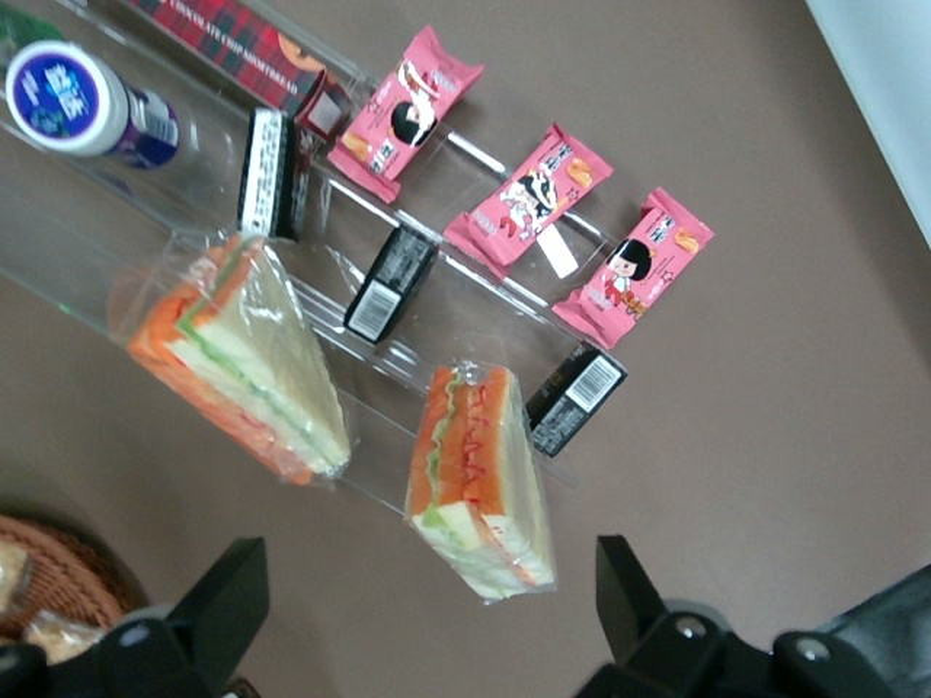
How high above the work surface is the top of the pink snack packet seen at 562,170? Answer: It reaches 6.7 centimetres.
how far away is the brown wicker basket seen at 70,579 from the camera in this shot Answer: Maybe 48.4 centimetres.
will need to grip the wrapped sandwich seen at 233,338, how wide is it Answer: I'd estimate 7.1 centimetres.
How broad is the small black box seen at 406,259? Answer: I'd estimate 3.2 centimetres.
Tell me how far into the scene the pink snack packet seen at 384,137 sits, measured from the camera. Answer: Around 40.2 centimetres.
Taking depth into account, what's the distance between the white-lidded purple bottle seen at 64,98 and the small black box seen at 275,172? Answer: About 11.1 centimetres, straight-line.
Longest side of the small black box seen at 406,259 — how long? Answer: I'd guess 7.2 centimetres.
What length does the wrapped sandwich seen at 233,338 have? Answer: Somewhere around 11.4 centimetres.
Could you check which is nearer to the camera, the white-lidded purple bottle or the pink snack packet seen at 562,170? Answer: That's the white-lidded purple bottle.
